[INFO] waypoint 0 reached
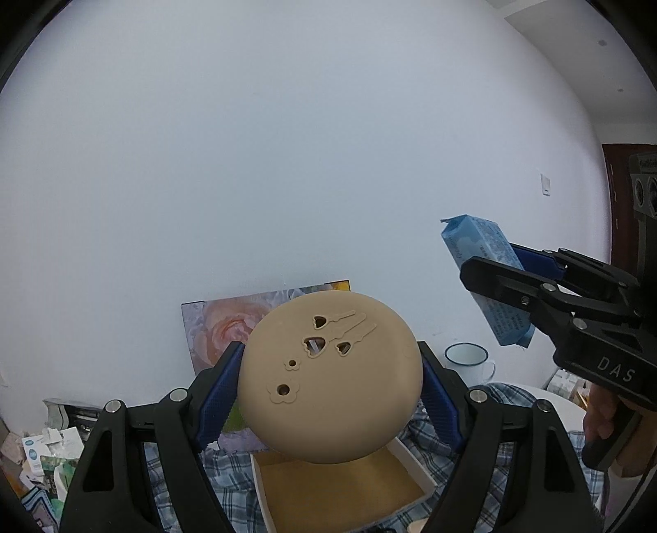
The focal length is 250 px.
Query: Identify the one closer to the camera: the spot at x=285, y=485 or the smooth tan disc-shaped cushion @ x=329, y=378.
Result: smooth tan disc-shaped cushion @ x=329, y=378
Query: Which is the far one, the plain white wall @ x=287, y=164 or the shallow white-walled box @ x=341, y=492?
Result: plain white wall
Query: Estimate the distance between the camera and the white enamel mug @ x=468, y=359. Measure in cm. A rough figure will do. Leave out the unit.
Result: 50
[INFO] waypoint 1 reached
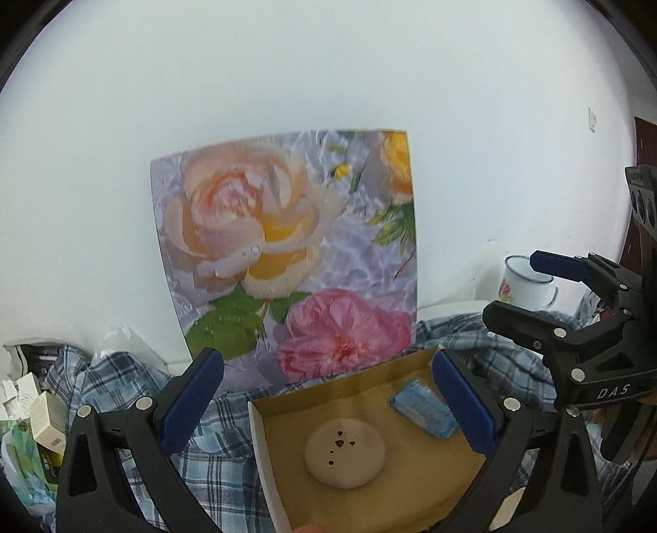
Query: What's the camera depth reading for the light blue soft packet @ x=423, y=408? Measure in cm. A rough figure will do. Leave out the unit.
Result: 23
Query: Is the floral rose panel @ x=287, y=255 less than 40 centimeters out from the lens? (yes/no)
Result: yes
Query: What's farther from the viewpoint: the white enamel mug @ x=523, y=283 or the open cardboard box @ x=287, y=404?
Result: white enamel mug
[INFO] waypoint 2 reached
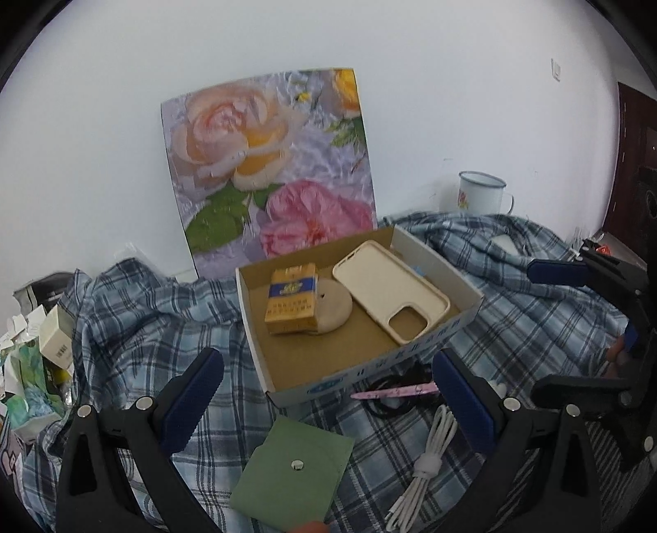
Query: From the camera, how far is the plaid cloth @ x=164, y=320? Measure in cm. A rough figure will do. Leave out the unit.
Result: 27
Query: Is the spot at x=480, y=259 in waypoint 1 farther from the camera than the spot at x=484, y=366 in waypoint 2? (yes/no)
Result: yes
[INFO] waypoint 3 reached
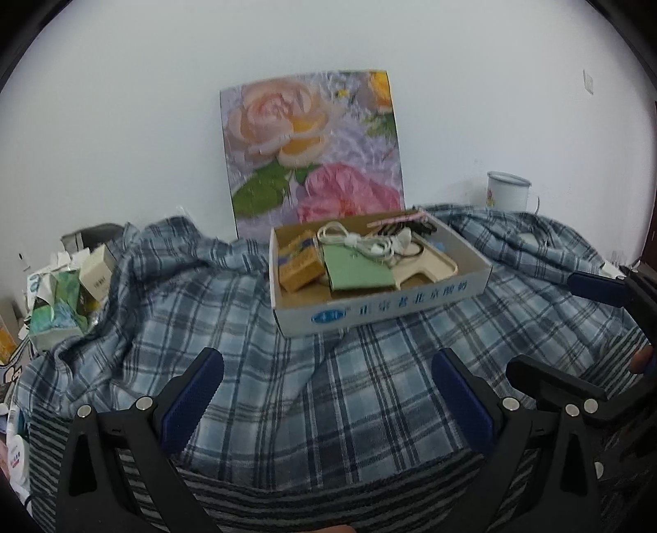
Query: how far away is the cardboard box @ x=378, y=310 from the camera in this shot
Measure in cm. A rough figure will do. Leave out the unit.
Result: 23
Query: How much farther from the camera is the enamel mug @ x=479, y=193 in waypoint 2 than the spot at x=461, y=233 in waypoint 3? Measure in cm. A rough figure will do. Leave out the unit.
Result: 6
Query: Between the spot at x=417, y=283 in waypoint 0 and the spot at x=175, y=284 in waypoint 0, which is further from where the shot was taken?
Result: spot at x=417, y=283 in waypoint 0
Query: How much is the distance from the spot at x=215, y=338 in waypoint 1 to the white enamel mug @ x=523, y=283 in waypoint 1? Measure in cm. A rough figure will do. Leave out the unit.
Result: 47
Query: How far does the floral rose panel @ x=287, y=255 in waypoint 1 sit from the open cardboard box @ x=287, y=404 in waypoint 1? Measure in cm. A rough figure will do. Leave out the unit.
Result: 16
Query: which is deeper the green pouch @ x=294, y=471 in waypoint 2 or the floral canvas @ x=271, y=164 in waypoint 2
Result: floral canvas
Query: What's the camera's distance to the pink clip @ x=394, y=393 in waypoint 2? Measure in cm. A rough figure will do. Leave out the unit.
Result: 19
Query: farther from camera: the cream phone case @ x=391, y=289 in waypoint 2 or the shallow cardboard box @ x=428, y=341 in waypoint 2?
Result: cream phone case
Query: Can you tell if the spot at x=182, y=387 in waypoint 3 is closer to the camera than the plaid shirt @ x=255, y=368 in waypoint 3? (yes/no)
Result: yes
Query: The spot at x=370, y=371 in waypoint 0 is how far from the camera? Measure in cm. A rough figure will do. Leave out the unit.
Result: 9
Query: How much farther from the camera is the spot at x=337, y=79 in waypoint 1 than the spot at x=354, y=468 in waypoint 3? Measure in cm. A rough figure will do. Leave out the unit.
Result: 10
